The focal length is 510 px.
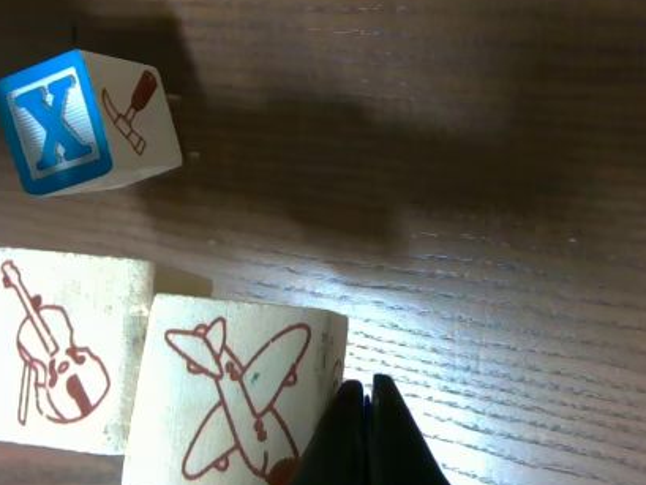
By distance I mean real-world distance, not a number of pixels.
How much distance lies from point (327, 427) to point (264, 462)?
0.60 inches

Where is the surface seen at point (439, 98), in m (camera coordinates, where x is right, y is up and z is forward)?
(0.030, 0.036, 0.127)

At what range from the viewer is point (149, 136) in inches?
5.45

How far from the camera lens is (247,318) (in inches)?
3.34

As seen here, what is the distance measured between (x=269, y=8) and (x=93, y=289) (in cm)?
8.7

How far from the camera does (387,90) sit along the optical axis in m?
0.130

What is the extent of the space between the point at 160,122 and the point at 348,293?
0.231 feet

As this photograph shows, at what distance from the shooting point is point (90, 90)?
122 mm

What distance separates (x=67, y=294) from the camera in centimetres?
9.1

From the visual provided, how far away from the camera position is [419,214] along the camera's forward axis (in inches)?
5.25

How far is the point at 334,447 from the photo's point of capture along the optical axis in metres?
0.067

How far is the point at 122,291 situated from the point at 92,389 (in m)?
0.017

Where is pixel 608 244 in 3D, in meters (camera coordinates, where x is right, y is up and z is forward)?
(0.070, 0.000, 0.120)

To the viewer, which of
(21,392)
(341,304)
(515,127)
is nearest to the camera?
(21,392)

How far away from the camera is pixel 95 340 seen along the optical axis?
0.292ft

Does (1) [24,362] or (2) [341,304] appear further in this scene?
(2) [341,304]

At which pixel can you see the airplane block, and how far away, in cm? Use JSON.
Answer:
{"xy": [237, 402], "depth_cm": 8.3}

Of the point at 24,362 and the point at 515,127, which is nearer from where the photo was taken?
the point at 24,362

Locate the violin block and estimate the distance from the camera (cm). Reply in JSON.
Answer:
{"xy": [52, 353], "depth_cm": 9.0}
